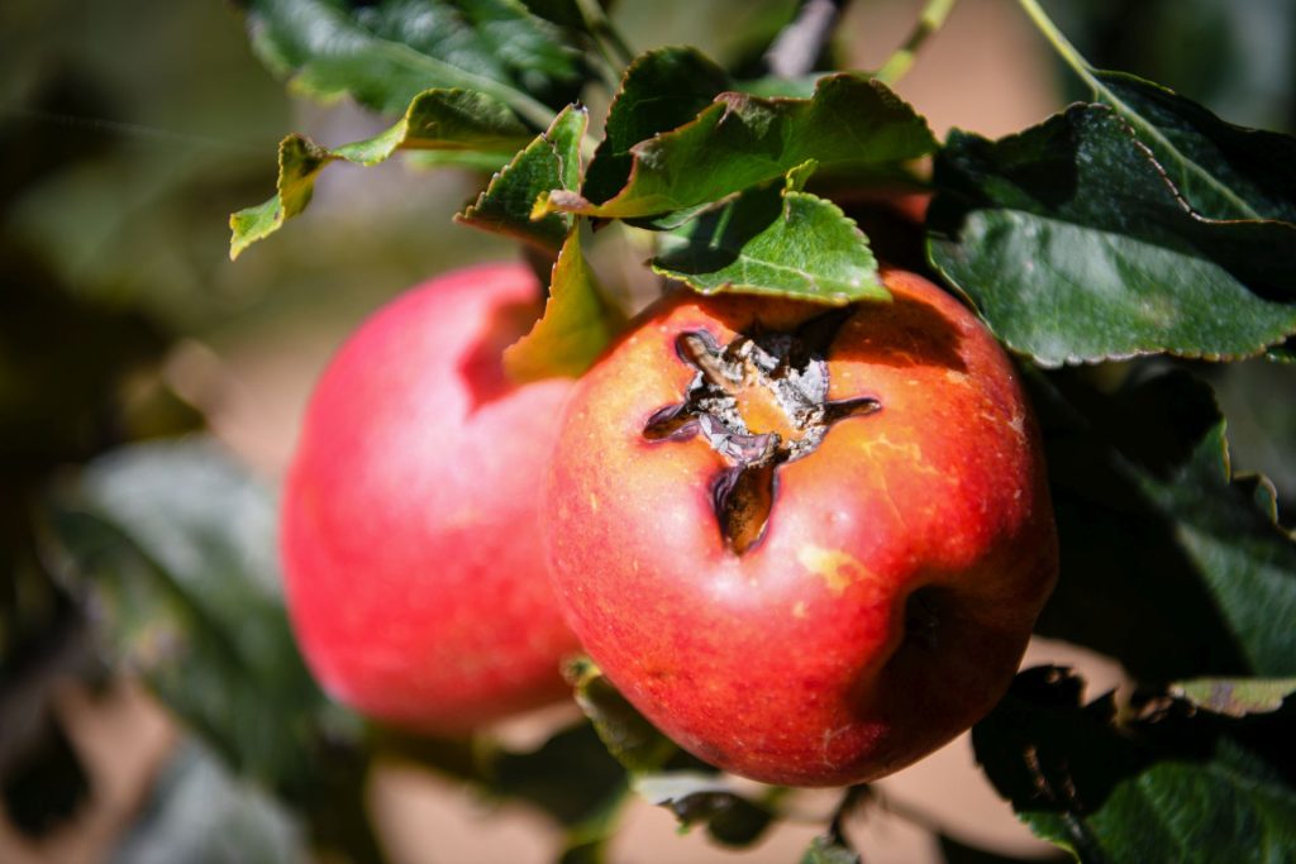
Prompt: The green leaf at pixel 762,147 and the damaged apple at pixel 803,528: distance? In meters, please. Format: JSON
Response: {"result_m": 0.060}

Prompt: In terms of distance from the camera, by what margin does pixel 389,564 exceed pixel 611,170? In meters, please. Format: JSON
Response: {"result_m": 0.066}

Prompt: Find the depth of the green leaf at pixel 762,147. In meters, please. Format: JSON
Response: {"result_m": 0.246}

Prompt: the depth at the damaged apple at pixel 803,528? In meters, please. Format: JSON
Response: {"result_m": 0.221}

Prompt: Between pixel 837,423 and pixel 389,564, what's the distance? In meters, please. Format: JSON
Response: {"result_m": 0.119}

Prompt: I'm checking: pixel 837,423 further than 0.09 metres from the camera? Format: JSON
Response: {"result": true}

